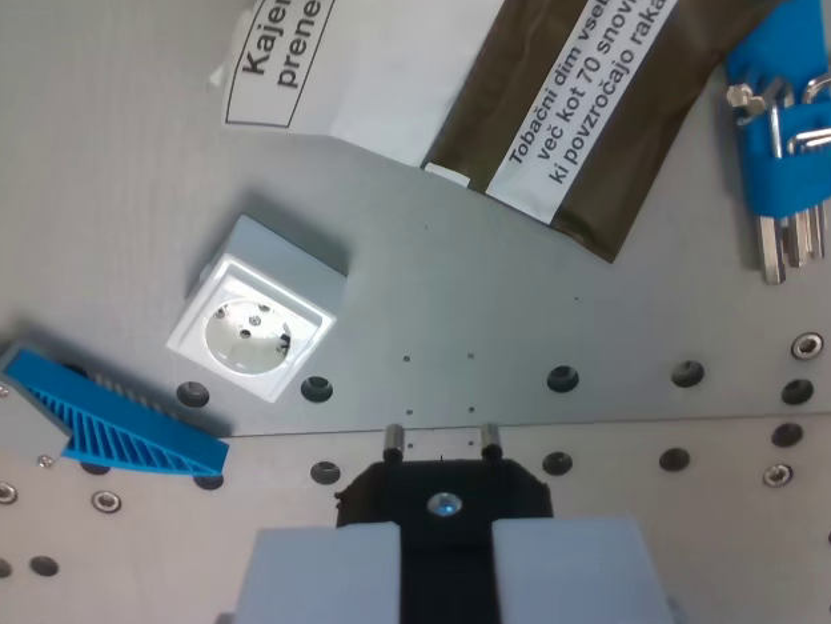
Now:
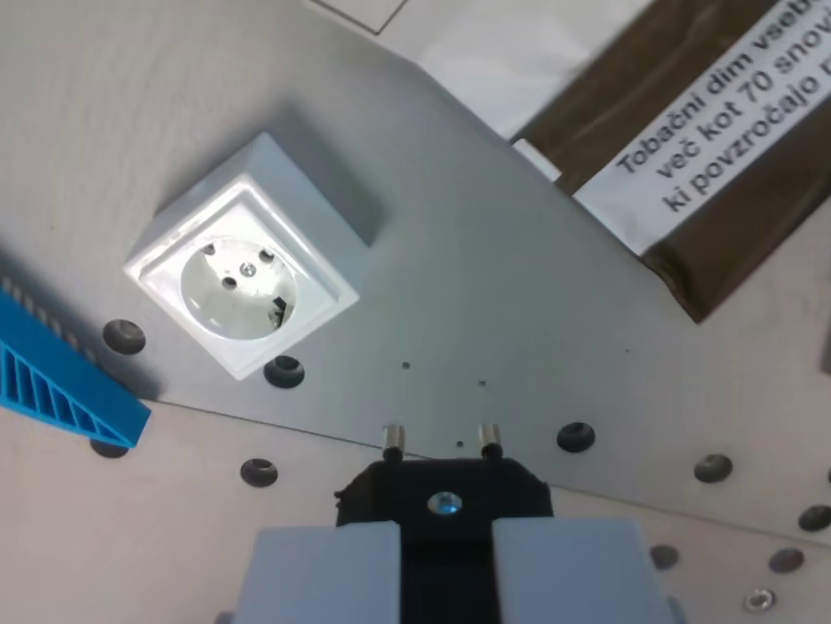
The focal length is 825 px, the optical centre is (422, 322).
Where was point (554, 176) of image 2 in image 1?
[466, 182]
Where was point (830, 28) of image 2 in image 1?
[629, 8]
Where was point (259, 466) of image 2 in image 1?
[324, 467]
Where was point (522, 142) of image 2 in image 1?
[430, 165]
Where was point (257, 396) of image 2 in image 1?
[303, 413]
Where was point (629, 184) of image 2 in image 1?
[522, 172]
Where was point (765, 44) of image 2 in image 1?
[586, 35]
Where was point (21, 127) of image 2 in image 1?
[74, 263]
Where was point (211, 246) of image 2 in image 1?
[220, 311]
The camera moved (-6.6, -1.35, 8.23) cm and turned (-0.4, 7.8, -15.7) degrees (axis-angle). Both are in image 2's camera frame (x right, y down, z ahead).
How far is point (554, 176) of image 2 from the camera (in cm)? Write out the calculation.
In image 1: (466, 182)
Lens distortion: small
Without the rotation = (466, 182) rotated by (0.4, -7.8, 15.7) degrees = (392, 178)
Shift in x = 392 − 554 = -162 px
Pixels from centre = 392 − 422 = -30 px
Depth = (focal length × move right − pixels from centre × move ahead) / shift = (825 × (-6.6) − (-30) × 8.23) / (-162) = (-5445 − (-246.9)) / (-162) = -5198.1 / (-162) = 32.1 cm
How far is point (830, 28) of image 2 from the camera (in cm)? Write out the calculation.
In image 1: (629, 8)
Lens distortion: small
Without the rotation = (629, 8) rotated by (0.4, -7.8, 15.7) degrees = (590, 62)
Shift in x = 590 − 830 = -240 px
Pixels from centre = 590 − 422 = 168 px
Depth = (focal length × move right − pixels from centre × move ahead) / shift = (825 × (-6.6) − 168 × 8.23) / (-240) = (-5445 − 1382.64) / (-240) = -6827.64 / (-240) = 28.4 cm
